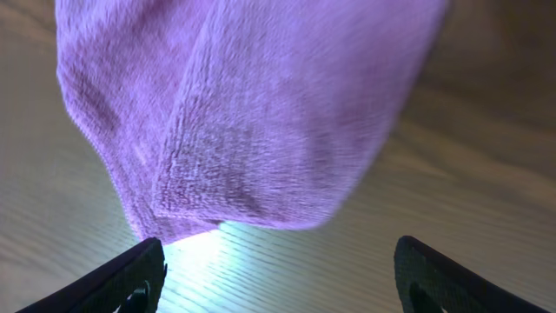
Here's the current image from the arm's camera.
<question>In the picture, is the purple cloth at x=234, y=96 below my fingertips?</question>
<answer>No.</answer>
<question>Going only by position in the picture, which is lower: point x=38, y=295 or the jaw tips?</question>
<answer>Point x=38, y=295 is lower in the picture.</answer>
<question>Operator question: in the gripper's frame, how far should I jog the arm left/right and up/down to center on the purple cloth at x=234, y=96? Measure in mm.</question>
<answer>You'd move 28 mm to the left and 27 mm up.</answer>
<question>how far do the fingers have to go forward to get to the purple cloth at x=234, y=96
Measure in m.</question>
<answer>Approx. 0.121 m.</answer>
